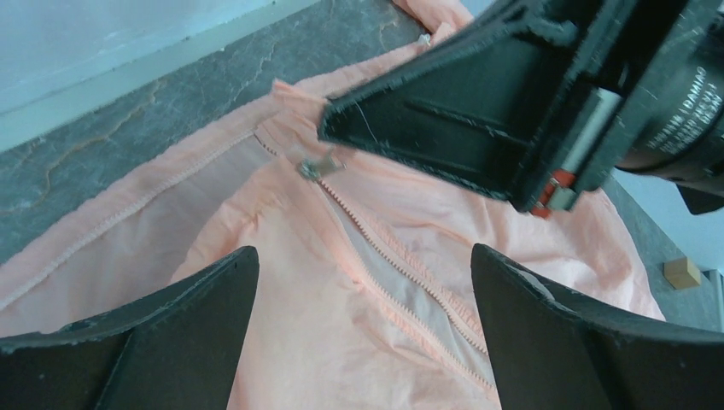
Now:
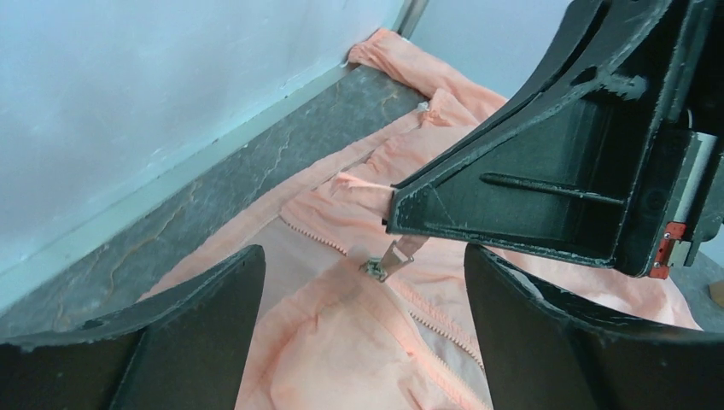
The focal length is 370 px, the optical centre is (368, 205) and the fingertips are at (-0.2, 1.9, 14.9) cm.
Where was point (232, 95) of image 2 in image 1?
out of view
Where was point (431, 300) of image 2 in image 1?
[408, 245]
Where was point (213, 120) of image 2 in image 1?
[185, 11]
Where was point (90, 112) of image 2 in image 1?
out of view
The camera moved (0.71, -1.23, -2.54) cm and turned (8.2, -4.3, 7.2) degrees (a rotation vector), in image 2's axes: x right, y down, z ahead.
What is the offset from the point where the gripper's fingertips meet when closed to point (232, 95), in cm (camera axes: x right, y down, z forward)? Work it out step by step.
In image 1: out of view, so can't triangulate
Estimated depth ≈ 33.8 cm
Right of the camera ≈ -12.4 cm
Down from the camera ≈ -10.2 cm
Offset = (right, down, depth) − fingertips = (-12.4, -10.2, 33.8) − (-0.2, 1.9, 14.9) = (-12.2, -12.1, 18.9) cm
Between the fingers? no
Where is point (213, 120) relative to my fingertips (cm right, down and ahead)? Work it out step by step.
In image 1: (185, 11)
Lens distortion: small
Without the rotation = (185, 11) rotated by (-8.2, 4.3, -7.2) degrees = (210, 99)
Disparity in y = 99 − 120 = -21 px
Pixels from centre = 99 − 205 = -106 px
Depth = (focal length × move down − pixels from centre × move ahead) / disparity = (370 × (-1.23) − (-106) × (-2.54)) / (-21) = (-455.1 − 269.24) / (-21) = -724.34 / (-21) = 34.5 cm
Right of the camera ≈ -14.5 cm
Down from the camera ≈ -8.1 cm
Offset = (right, down, depth) − fingertips = (-14.5, -8.1, 34.5) − (-0.2, 1.9, 14.9) = (-14.3, -10.0, 19.6) cm
Between the fingers? no
